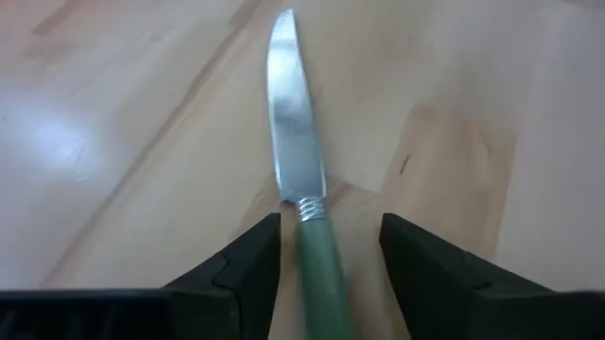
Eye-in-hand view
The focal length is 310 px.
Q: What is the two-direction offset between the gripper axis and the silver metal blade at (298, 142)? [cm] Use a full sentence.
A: In gripper coordinates, pointing the fingers straight at the silver metal blade at (298, 142) calls for a shift of 1.3 cm left and 2.4 cm up.
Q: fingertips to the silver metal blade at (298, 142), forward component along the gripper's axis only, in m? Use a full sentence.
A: Along where the gripper points, the separation between its tips and the silver metal blade at (298, 142) is 0.026 m.
